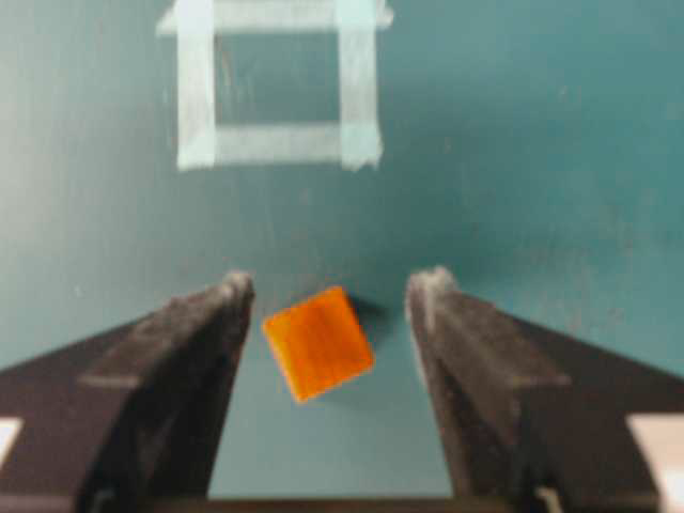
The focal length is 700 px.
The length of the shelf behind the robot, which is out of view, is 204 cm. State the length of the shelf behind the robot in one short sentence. The shelf behind the robot is 204 cm long.
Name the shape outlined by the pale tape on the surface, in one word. Square
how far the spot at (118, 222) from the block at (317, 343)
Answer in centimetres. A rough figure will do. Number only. 8
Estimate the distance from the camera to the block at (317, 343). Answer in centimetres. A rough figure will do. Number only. 19
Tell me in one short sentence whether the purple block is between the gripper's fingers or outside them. The block between the gripper's fingers is orange, not purple.
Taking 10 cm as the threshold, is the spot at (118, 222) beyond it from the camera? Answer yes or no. Yes
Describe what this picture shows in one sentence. Two dark gripper fingers are positioned on either side of a small orange block on a blue-green surface, with a square outline of pale tape beyond it.
